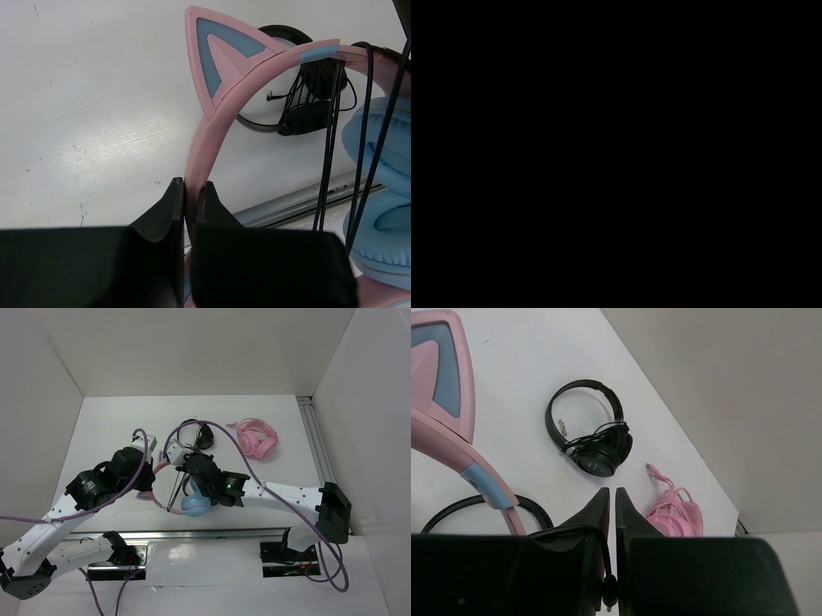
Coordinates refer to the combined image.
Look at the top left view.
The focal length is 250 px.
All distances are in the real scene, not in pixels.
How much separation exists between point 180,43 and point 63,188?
0.275 meters

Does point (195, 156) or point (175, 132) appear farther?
point (175, 132)

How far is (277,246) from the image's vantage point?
33 mm

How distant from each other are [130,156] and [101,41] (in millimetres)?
172

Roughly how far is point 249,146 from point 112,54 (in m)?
0.245

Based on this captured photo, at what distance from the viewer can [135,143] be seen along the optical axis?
37.3 centimetres

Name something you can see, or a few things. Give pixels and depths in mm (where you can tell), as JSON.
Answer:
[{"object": "blue cup", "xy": [379, 192]}, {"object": "thin dark cable", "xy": [327, 128]}, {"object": "cat ear", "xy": [218, 57], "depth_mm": 117}, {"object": "pink cat-ear headband", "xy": [199, 141], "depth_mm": 121}]

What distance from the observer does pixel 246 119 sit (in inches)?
15.09

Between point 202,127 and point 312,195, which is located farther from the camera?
point 312,195

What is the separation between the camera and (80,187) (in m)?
0.370

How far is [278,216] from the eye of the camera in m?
0.397

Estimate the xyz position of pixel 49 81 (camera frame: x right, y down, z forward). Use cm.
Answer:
(-22.4, -10.8, 36.0)

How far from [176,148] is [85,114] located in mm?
141

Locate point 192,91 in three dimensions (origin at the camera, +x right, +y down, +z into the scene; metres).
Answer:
(-0.019, -0.097, 0.377)

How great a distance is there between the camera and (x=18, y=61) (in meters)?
0.355

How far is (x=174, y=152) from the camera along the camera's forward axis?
0.379 metres

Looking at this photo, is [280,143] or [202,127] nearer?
[202,127]

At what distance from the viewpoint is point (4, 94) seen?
0.355 meters
